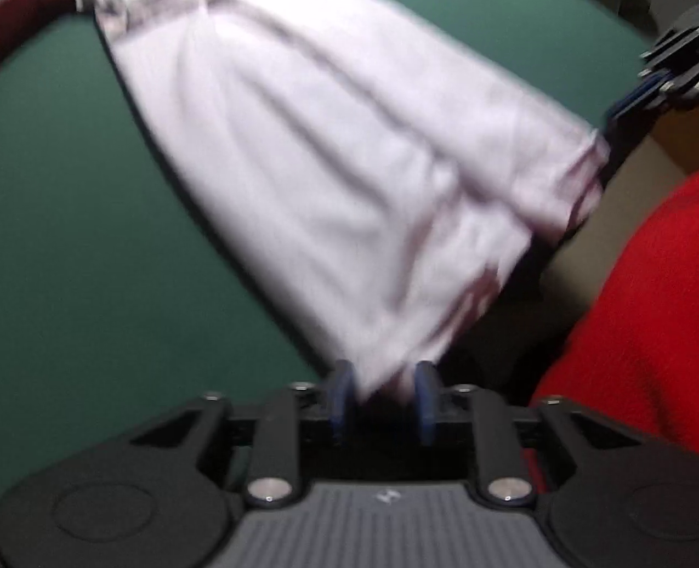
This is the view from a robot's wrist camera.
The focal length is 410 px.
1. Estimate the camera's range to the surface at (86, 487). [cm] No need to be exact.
5
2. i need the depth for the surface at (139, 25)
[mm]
308
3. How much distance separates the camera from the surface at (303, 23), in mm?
307
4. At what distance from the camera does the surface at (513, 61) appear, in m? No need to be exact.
0.30
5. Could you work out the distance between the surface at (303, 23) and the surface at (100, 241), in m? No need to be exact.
0.25
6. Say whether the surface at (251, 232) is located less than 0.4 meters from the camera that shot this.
yep
